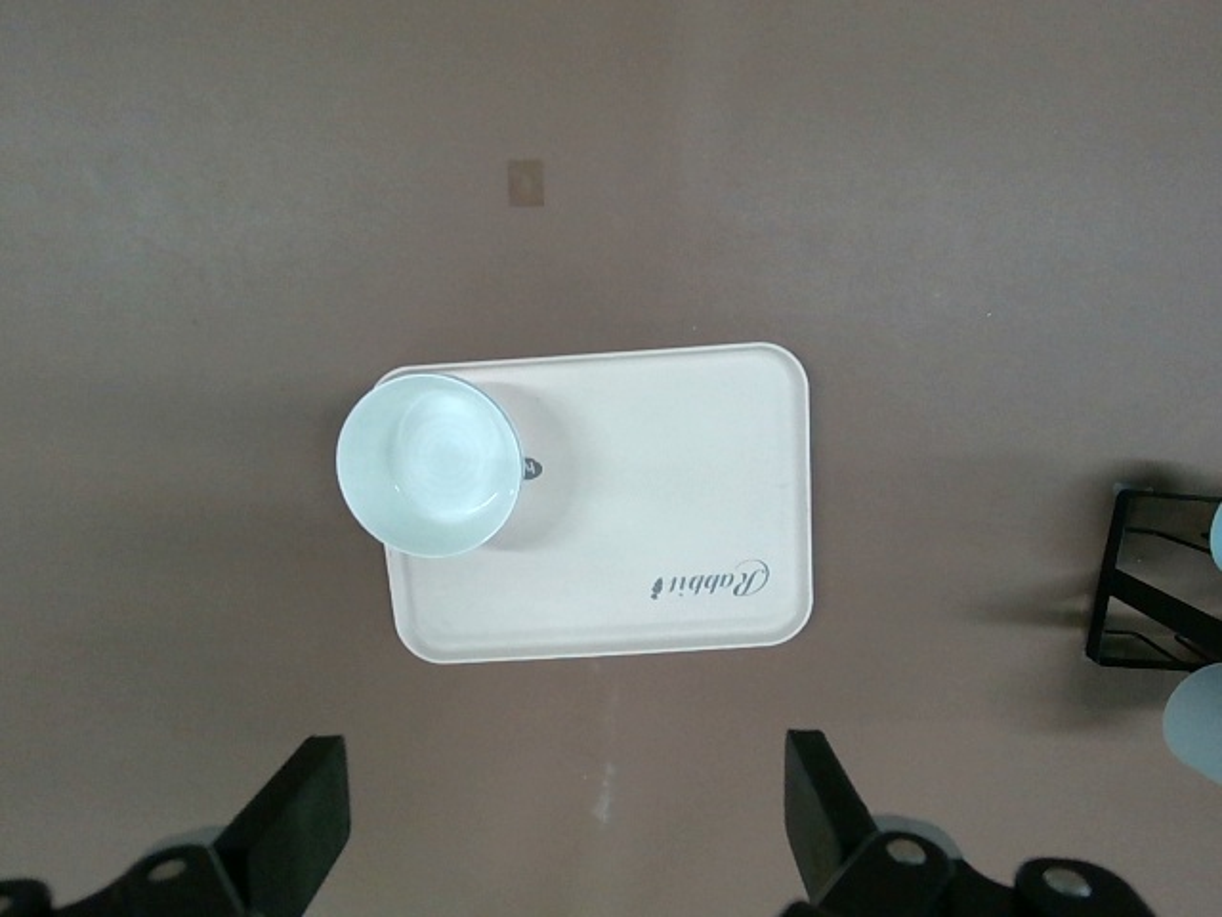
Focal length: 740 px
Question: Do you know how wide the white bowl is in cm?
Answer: 12.1

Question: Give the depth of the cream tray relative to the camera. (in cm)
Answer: 54.2

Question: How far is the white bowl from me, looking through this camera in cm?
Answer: 52.1

